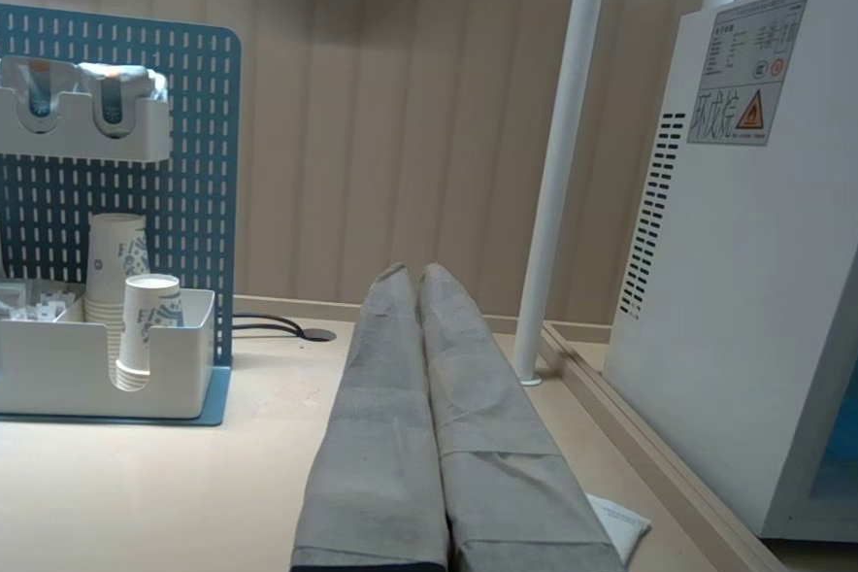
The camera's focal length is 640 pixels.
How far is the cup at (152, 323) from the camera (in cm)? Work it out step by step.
Physical span: about 5.4 cm
Edge pixels: (124, 321), (181, 326)
Apparent span = sqrt((181 - 124)^2 + (326 - 321)^2) = 57 px
Depth = focal length * physical span / apparent span = 640 * 5.4 / 57 = 60.6 cm
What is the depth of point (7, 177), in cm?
68.9
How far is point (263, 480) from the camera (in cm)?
56.9
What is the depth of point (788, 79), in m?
0.53
